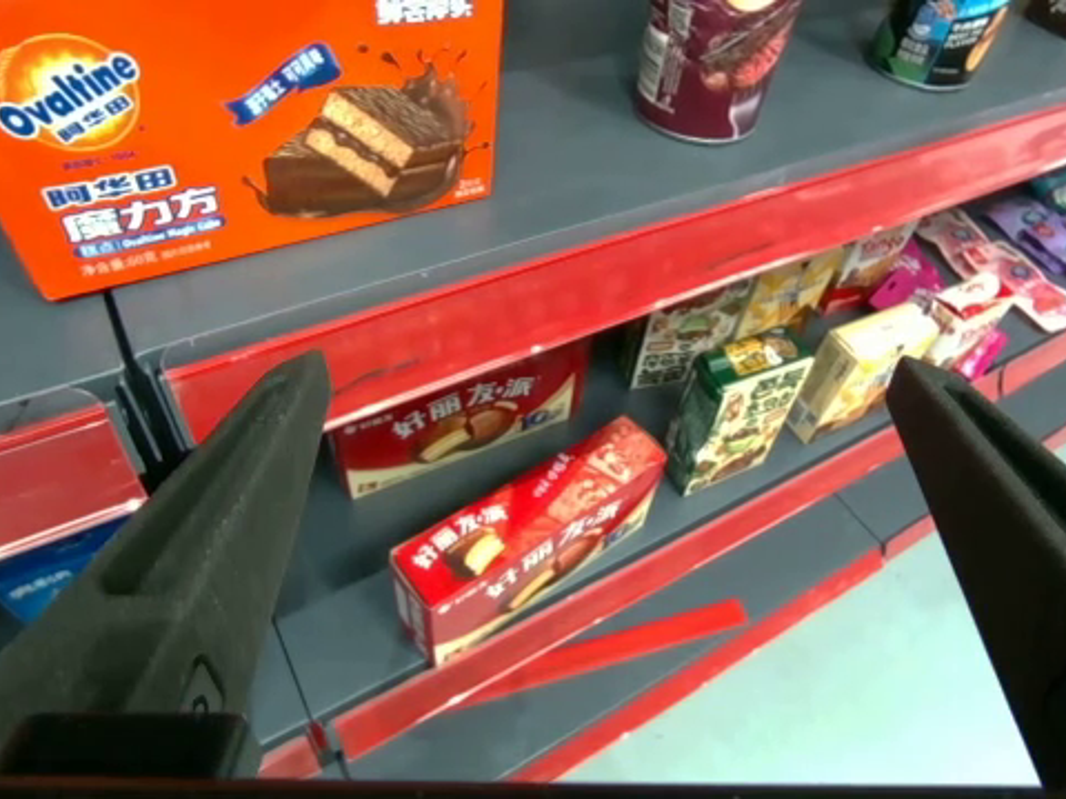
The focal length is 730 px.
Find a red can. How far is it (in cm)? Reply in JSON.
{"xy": [716, 41], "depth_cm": 32.3}
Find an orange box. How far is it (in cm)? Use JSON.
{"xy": [189, 136], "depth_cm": 23.3}
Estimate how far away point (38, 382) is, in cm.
22.9
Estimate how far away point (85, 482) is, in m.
0.236
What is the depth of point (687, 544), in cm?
71.0
